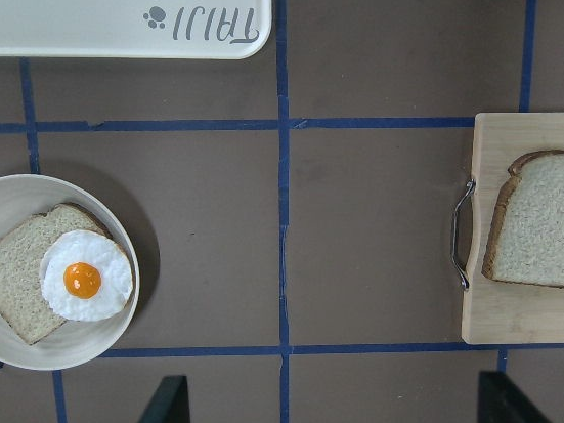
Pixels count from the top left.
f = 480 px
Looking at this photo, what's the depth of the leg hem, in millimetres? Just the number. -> Not visible.
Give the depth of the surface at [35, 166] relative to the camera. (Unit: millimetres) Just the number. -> 477
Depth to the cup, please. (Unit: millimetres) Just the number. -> No cup in this image.
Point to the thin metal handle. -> [456, 235]
